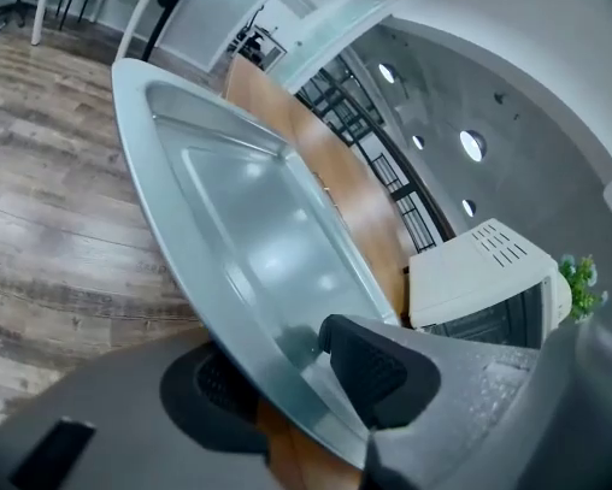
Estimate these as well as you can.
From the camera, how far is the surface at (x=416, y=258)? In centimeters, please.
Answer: 44.5 centimeters
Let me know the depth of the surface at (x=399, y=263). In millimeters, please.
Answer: 472 millimeters
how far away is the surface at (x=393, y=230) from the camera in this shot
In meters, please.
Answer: 0.592 meters
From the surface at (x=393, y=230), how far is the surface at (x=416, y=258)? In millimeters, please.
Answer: 171 millimeters
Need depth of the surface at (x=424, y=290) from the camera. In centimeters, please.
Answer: 31.6 centimeters
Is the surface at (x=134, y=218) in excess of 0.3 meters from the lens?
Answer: yes
